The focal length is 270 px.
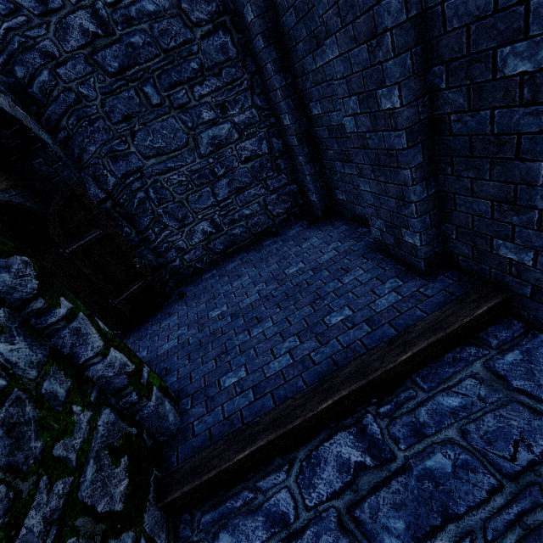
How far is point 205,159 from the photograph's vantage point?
17.0ft

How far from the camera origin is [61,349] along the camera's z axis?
2332 millimetres

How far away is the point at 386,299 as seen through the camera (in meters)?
3.32

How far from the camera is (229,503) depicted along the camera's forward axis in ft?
8.30

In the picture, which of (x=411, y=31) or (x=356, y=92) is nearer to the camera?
(x=411, y=31)

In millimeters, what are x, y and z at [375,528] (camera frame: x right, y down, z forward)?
(772, 1905, 2016)

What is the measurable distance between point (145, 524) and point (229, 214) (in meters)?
4.83

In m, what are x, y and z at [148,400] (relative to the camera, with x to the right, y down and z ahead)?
(-1.27, 1.34, 2.82)

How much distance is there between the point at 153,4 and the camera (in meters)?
4.11

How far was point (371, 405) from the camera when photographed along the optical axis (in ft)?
8.91

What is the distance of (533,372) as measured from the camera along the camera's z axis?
2383mm

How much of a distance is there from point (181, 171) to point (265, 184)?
1.70 m

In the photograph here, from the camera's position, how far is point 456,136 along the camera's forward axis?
7.79 feet

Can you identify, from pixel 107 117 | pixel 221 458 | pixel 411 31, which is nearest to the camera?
pixel 411 31

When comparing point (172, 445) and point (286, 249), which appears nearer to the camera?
point (172, 445)

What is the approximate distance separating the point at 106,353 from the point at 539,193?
3.81 m

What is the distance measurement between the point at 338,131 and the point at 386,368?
10.9 ft

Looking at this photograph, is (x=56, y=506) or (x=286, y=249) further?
(x=286, y=249)

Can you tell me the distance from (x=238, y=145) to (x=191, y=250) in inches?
92.5

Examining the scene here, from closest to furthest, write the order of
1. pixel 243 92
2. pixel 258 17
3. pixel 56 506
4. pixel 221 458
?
pixel 56 506 → pixel 221 458 → pixel 258 17 → pixel 243 92

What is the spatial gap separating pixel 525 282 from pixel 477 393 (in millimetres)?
1099

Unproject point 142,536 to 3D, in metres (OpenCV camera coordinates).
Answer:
(-1.01, 2.08, 2.13)

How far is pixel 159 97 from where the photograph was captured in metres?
4.59
